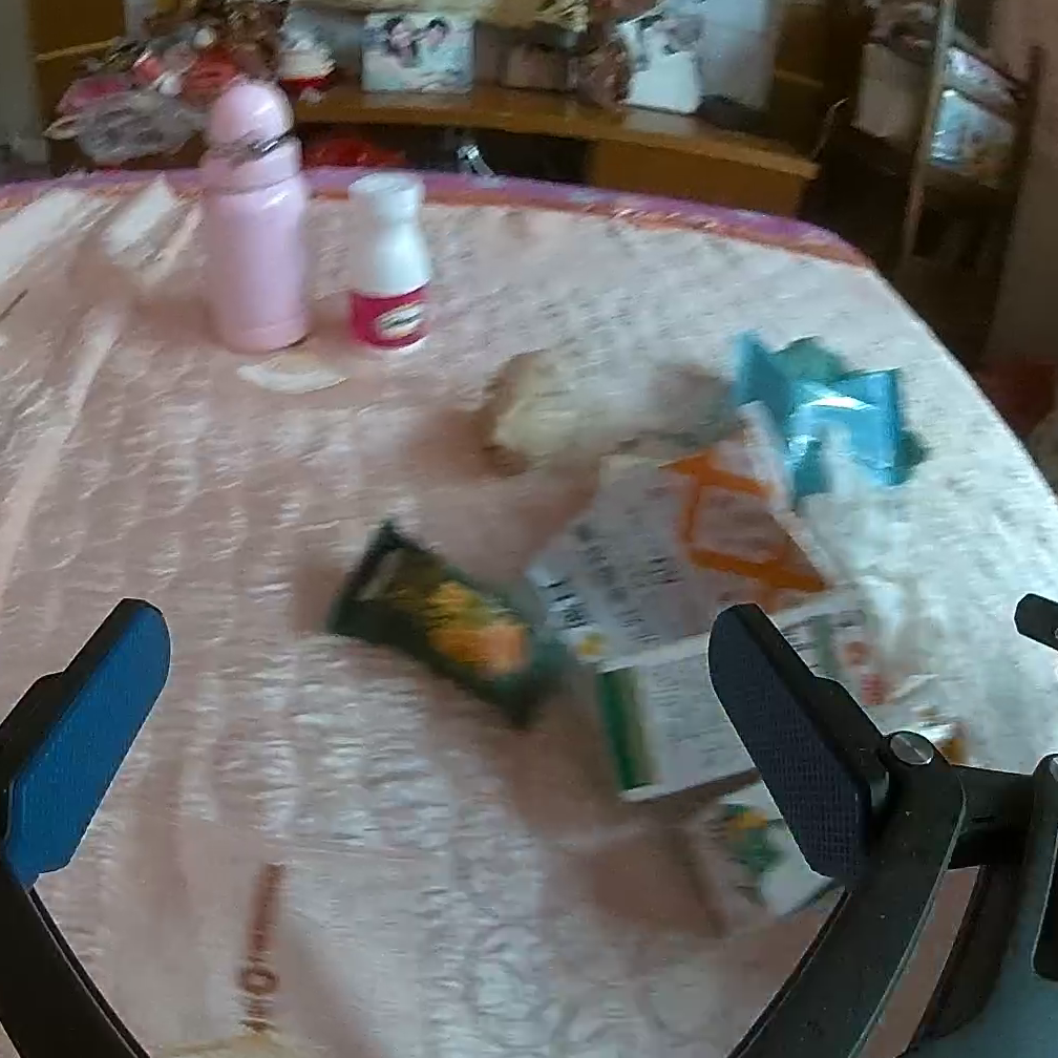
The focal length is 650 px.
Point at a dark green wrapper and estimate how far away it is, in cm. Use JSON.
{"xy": [449, 641], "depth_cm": 22.4}
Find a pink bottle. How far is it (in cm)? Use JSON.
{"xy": [252, 221], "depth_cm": 35.1}
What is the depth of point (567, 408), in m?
0.317
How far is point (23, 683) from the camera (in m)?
0.213
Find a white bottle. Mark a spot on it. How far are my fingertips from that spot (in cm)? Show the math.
Where the fingertips would meet: pixel (437, 602), depth: about 13.1 cm
White bottle: pixel (388, 263), depth: about 37.0 cm
Forward = object depth - fingertip depth = 37.0 - 13.1 = 23.9 cm
Right of the fingertips: about -2.9 cm
Down from the fingertips: about -13.5 cm
Total distance = sqrt(forward^2 + right^2 + down^2) = sqrt(23.9^2 + (-2.9)^2 + (-13.5)^2) = 27.6 cm
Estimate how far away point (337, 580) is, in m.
0.272
